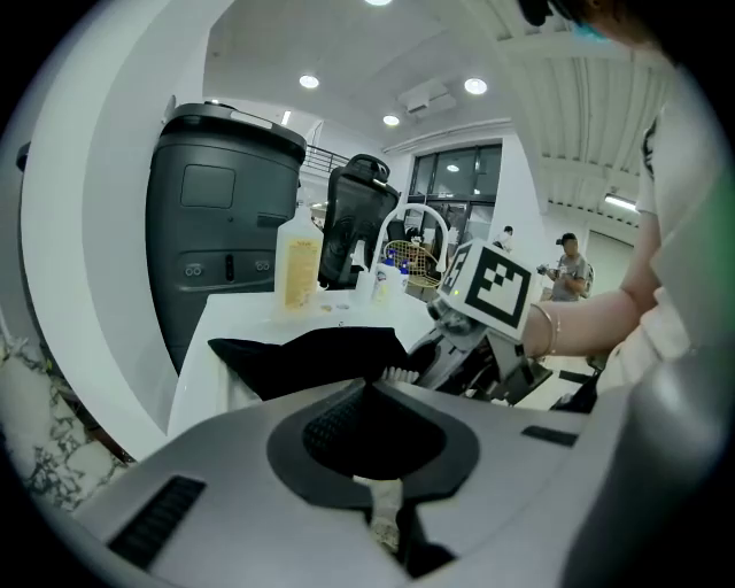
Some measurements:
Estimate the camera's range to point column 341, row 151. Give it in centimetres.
approx. 520.0 cm

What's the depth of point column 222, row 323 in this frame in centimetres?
approx. 31.1 cm

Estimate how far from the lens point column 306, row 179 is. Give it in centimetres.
approx. 481.8 cm

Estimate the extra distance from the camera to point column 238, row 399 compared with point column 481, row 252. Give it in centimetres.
approx. 5.5 cm

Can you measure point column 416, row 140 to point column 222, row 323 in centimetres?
approx. 695.6 cm

